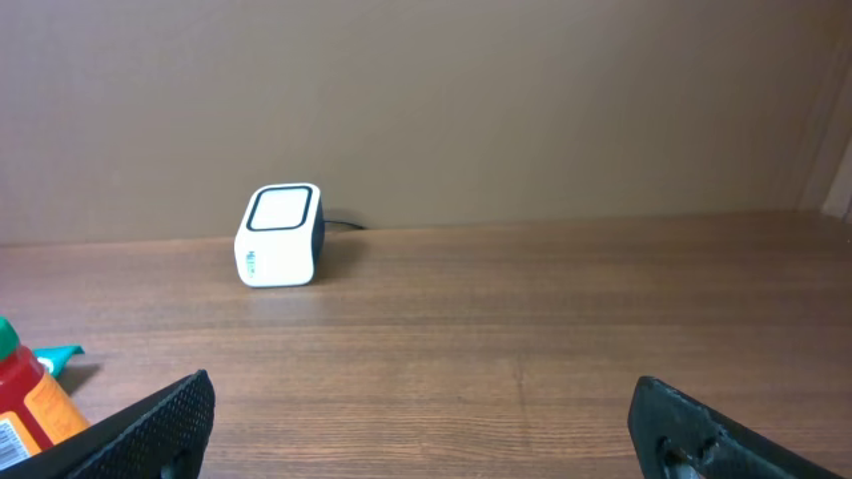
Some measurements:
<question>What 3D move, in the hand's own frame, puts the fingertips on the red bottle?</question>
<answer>left by 176 mm, down by 88 mm, forward by 72 mm</answer>
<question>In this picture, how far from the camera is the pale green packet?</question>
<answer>380 mm</answer>
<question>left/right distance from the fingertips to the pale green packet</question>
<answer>left by 321 mm</answer>
